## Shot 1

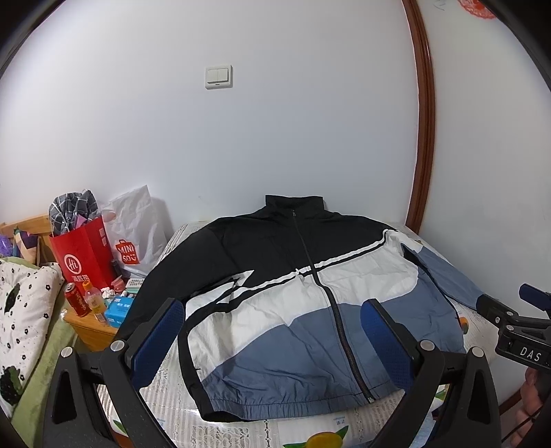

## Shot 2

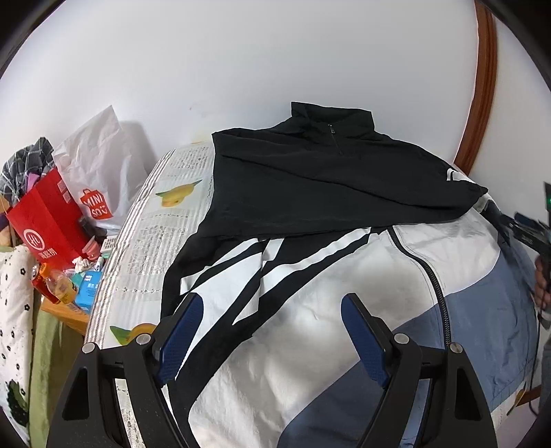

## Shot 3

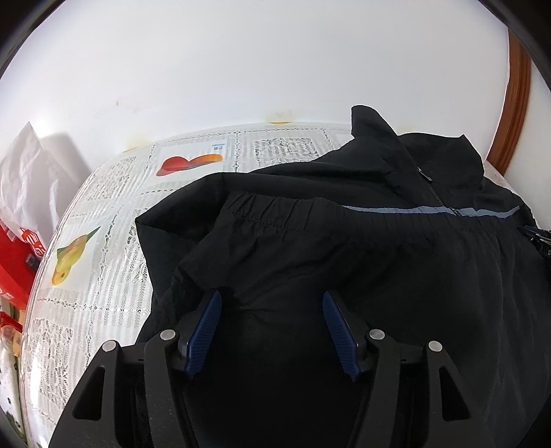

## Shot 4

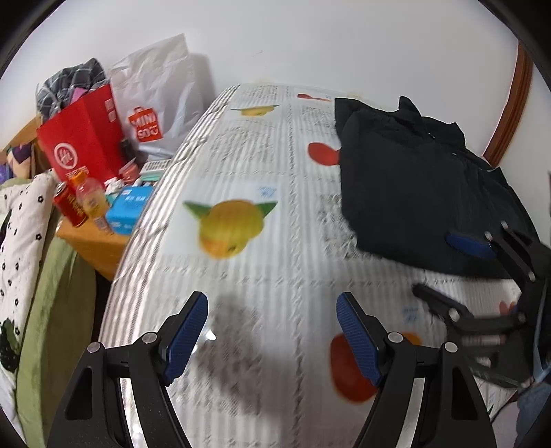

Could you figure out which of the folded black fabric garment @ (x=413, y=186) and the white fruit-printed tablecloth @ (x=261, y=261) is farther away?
folded black fabric garment
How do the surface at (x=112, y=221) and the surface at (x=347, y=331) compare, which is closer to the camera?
surface at (x=347, y=331)
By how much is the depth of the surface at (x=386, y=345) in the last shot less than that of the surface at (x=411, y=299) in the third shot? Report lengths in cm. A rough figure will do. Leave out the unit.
4
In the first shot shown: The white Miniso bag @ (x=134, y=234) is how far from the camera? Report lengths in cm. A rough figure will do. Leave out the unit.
60
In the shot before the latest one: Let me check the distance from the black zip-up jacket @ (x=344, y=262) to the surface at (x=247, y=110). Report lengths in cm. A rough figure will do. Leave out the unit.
27
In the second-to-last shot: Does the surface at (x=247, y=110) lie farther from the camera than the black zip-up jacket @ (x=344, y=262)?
Yep
